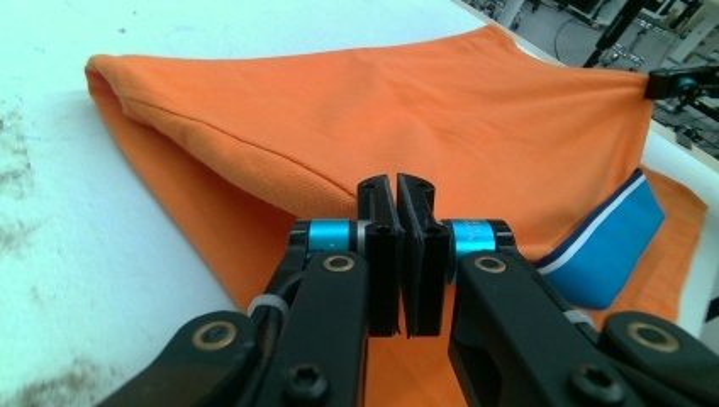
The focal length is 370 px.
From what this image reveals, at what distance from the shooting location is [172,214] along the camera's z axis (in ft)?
0.597

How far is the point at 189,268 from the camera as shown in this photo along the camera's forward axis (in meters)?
0.167

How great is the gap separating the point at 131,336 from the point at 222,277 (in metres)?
0.041

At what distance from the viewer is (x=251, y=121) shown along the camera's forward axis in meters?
0.234

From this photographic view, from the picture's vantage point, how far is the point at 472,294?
68mm

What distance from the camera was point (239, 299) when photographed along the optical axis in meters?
0.163

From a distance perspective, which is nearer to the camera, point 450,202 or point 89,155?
point 89,155

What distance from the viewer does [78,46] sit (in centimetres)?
25.0

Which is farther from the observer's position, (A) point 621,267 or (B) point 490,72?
(B) point 490,72

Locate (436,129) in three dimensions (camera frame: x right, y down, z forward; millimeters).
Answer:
(61, -59, 294)

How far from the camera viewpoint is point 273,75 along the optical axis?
0.287 m

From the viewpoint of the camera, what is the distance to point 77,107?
0.212 meters

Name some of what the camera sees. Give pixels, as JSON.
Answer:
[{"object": "blue band", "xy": [611, 246]}]

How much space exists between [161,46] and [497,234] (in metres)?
0.295

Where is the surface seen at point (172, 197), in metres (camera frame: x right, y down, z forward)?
(-0.096, -0.003, 0.188)

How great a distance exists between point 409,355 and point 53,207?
176 mm

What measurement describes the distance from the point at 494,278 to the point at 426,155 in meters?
0.198

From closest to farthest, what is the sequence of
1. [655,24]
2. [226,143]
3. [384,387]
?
[384,387] < [226,143] < [655,24]
